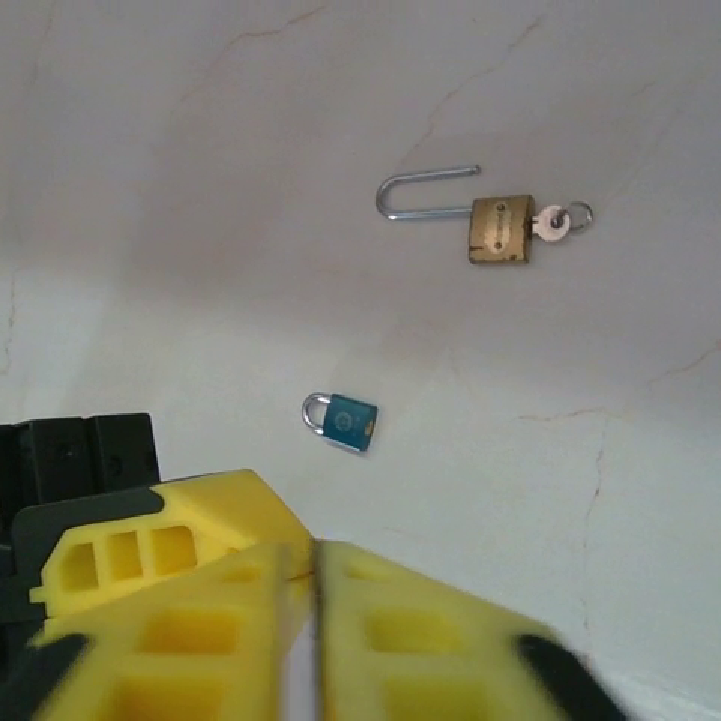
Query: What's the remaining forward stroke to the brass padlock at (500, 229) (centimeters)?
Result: 19.5 cm
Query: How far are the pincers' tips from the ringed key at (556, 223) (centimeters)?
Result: 22.1 cm
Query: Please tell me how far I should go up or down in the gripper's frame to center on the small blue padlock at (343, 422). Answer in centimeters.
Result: 9.6 cm down
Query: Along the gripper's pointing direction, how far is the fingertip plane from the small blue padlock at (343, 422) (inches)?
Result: 7.6 in
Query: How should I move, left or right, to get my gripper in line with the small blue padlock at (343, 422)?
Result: right
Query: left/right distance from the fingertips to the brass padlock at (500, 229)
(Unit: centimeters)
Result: 9.0 cm right
